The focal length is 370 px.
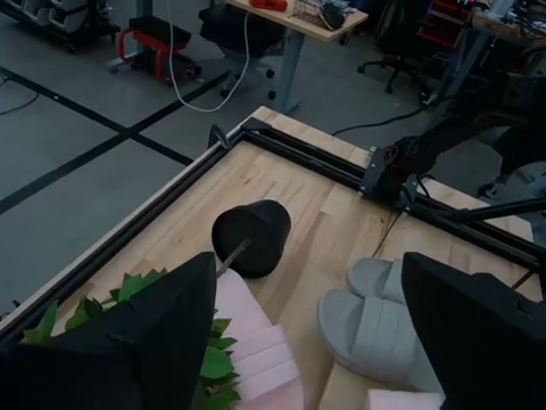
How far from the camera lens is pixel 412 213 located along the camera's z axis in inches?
32.83

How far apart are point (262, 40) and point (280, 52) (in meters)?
0.315

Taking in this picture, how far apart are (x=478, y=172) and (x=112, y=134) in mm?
2462

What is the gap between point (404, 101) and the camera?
3496 mm

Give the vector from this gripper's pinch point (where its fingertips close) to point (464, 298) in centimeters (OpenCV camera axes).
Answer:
(2.9, 0.0, -3.3)

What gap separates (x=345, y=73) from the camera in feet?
12.158

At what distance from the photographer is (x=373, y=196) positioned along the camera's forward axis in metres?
0.842

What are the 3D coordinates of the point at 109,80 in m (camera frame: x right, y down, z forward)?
(-1.159, -0.885, 2.627)

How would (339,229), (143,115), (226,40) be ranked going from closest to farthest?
(339,229)
(143,115)
(226,40)

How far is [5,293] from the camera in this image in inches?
53.70

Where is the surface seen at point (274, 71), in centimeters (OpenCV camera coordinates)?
(1.6, -119.2, 329.3)

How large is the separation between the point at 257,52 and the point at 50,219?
2.016 m

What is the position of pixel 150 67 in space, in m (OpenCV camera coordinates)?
(-0.960, -1.077, 2.905)

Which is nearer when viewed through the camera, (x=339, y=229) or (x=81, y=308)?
(x=81, y=308)

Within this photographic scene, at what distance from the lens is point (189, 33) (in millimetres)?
3016

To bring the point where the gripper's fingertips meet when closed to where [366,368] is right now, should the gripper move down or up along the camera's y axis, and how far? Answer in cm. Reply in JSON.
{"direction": "down", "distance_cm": 18.9}

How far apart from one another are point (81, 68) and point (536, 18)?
119.38 inches

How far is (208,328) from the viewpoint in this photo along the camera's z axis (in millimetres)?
97

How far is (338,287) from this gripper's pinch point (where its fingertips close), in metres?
0.558

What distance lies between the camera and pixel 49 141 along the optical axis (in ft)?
6.661

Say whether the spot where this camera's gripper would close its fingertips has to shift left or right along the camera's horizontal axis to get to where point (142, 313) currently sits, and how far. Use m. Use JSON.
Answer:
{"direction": "left", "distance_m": 0.036}

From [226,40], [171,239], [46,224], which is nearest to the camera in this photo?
[171,239]

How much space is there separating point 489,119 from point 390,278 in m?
0.271

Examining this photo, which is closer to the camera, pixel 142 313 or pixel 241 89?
pixel 142 313

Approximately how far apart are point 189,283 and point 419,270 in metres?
0.059

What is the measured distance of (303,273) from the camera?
648 mm

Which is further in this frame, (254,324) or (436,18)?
(436,18)
